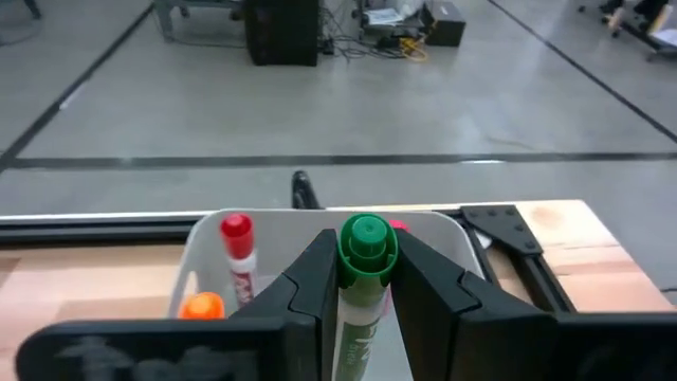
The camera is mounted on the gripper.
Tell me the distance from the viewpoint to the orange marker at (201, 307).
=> Roughly 153 mm.
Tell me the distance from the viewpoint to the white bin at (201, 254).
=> Roughly 239 mm.
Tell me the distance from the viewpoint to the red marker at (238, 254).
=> Roughly 198 mm.
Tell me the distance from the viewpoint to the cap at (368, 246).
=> Roughly 89 mm.
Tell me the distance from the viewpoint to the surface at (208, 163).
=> Roughly 1679 mm.
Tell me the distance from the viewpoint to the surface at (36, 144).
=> Roughly 1694 mm.
